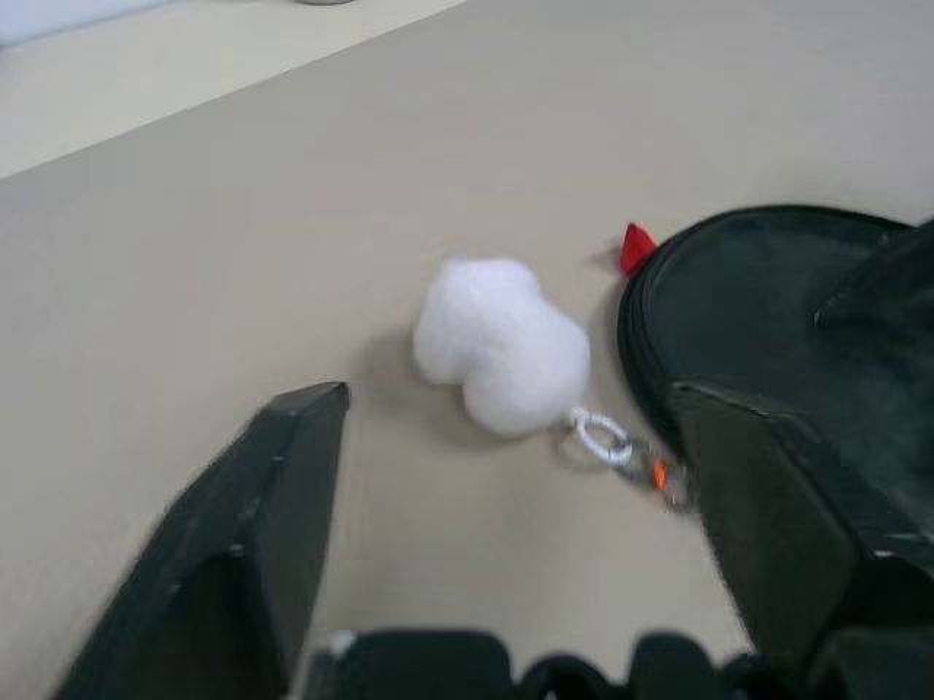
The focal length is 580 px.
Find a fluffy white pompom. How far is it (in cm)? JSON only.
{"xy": [491, 336], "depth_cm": 19.1}
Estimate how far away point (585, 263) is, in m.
0.258
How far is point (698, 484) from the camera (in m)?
0.092
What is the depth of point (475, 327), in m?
0.192
